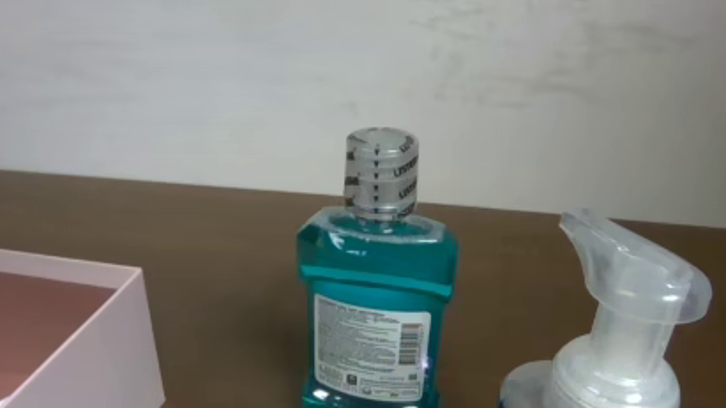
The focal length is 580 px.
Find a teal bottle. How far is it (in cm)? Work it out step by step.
Pixel: (380, 251)
Edge pixels: (301, 277), (450, 296)
Span in the image = √((450 − 301)² + (296 − 277)²) = 150 px
Physical span ≈ 7.1 cm
Distance from the camera = focal length × physical span / span in the image = 580 × 7.1 / 150 = 27.5 cm
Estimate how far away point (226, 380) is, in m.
0.367
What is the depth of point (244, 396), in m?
0.356
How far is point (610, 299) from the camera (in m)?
0.176
